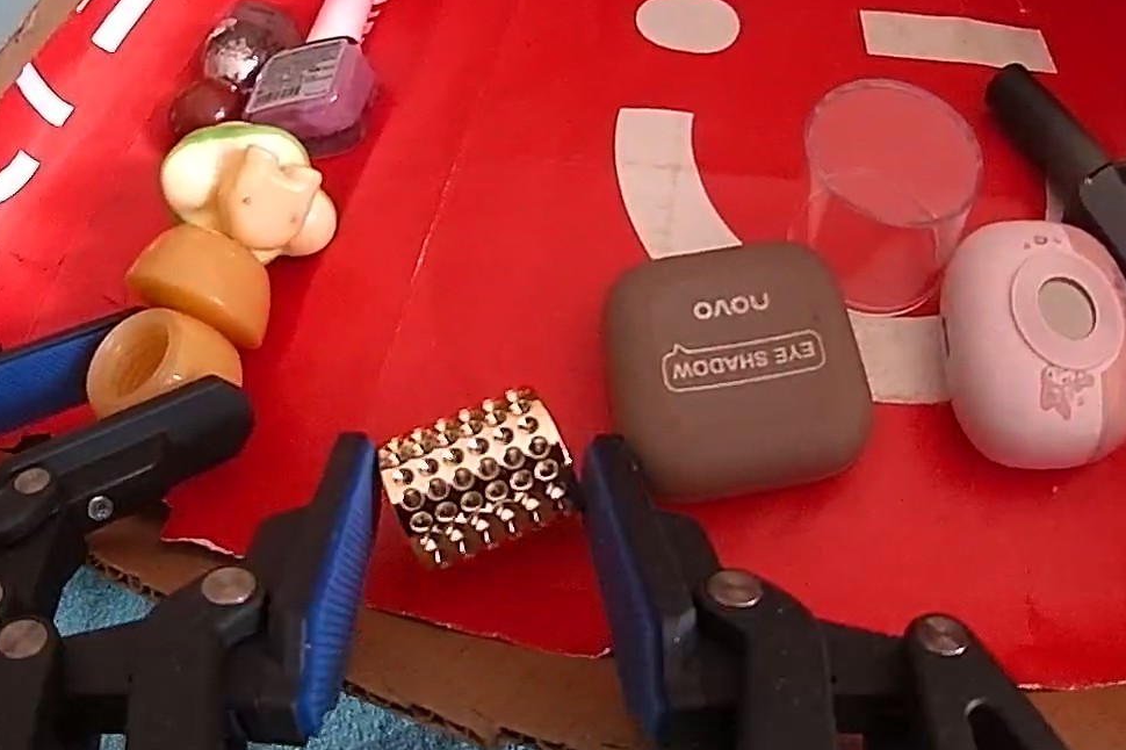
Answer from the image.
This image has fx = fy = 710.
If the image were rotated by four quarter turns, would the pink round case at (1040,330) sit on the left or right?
Right.
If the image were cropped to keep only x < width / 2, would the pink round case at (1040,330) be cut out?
Yes.
